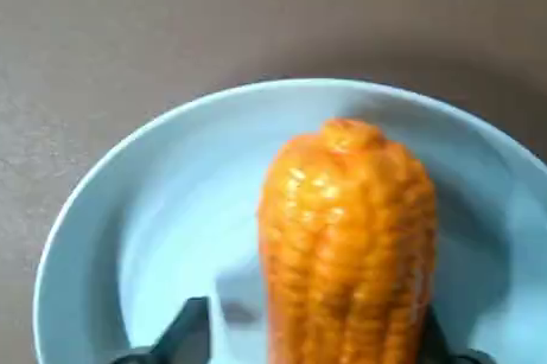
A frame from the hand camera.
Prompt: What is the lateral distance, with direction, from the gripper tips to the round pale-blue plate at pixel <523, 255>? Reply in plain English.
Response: Around 6.6 cm to the right.

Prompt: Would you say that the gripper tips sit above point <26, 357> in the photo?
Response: Yes.

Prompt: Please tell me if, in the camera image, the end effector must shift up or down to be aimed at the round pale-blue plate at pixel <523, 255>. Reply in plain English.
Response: Go up to aim at the round pale-blue plate at pixel <523, 255>.

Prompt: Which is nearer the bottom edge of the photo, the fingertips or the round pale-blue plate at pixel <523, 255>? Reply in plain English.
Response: The fingertips are closer to the bottom edge than the round pale-blue plate at pixel <523, 255>.

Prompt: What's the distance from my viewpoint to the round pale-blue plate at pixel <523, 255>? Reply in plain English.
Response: Estimated at 14.1 cm.

